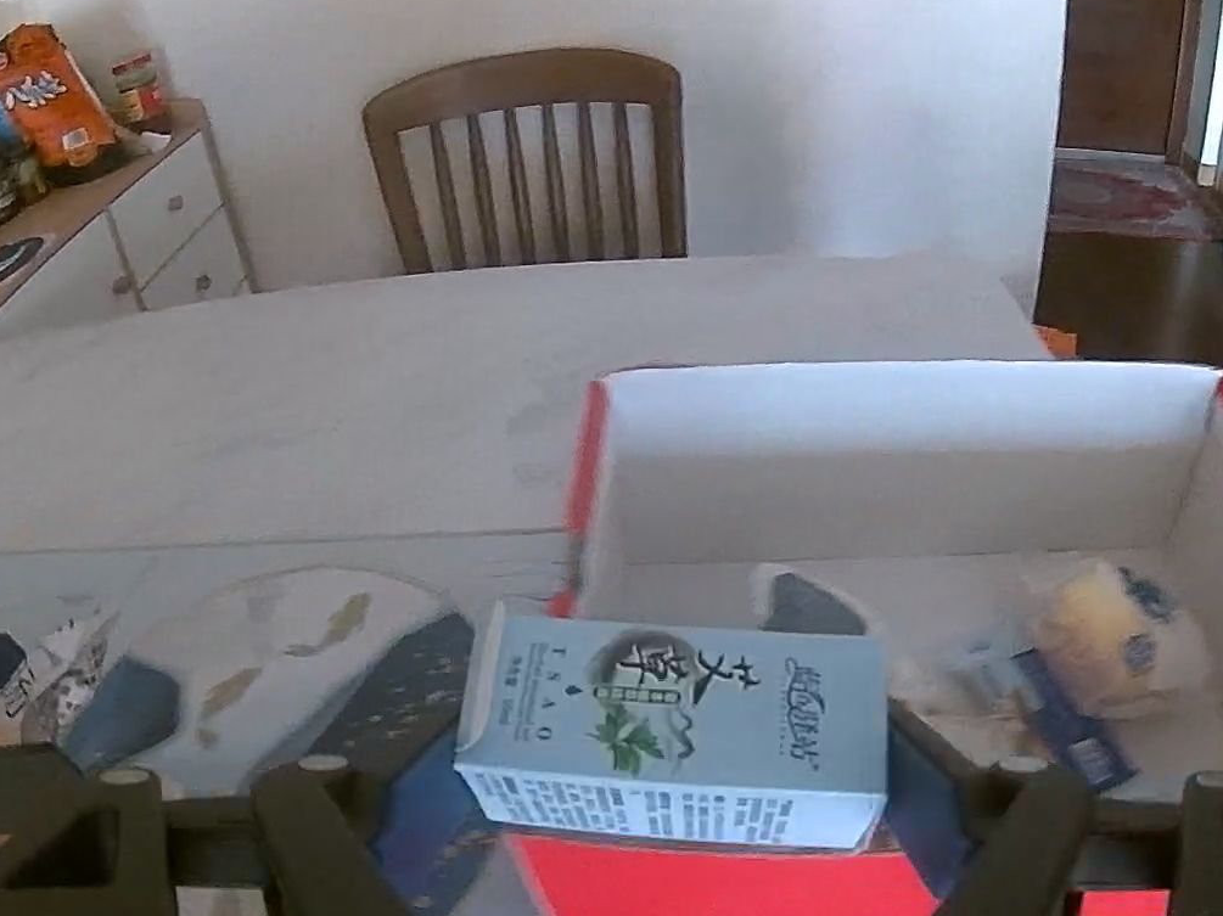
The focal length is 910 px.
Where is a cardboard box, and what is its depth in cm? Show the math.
Location: (694, 736)
Edges: (463, 713), (886, 749)
Size in the image = √((886 - 463)² + (749 - 713)²) = 425 px
Real size ≈ 6.3 cm
Depth = focal length · real size / size in the image = 910 · 6.3 / 425 = 13.5 cm
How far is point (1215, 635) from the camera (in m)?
0.35
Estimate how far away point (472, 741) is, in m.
0.13
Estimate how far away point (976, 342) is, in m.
0.57
